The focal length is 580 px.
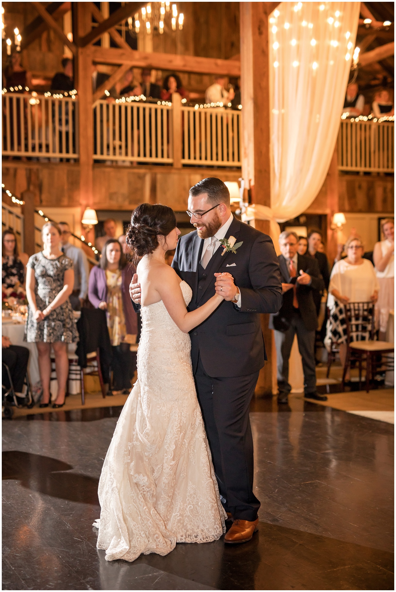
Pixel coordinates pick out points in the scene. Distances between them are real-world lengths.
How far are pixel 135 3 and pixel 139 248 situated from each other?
6.89 metres

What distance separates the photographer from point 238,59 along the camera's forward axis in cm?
1184

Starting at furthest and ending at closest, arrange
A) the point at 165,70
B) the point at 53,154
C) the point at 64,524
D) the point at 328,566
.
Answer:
the point at 165,70, the point at 53,154, the point at 64,524, the point at 328,566

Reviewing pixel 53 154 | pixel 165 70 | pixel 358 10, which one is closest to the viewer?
pixel 358 10

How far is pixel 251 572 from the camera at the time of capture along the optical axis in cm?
246

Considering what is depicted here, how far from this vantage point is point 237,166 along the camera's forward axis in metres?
10.7

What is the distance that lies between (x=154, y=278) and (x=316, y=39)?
4141 millimetres

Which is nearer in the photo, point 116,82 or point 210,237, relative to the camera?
point 210,237

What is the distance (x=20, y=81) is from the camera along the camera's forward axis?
393 inches

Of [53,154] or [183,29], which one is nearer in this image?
[53,154]

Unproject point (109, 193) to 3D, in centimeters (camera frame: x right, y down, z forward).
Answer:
(-150, -173, 986)

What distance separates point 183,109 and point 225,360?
8.41m

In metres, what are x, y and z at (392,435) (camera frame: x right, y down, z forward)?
(1.52, 1.09, 4.56)

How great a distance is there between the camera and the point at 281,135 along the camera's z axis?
5.91 meters

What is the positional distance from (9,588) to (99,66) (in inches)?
451

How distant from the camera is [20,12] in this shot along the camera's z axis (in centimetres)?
1202

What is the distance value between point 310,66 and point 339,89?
1.30 ft

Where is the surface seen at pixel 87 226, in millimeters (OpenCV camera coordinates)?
(-1825, -1149, 9680)

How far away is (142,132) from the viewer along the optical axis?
991 cm

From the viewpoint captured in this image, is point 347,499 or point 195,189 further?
point 347,499

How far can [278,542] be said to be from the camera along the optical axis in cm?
275

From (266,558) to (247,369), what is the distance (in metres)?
0.84

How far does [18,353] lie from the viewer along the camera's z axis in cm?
542
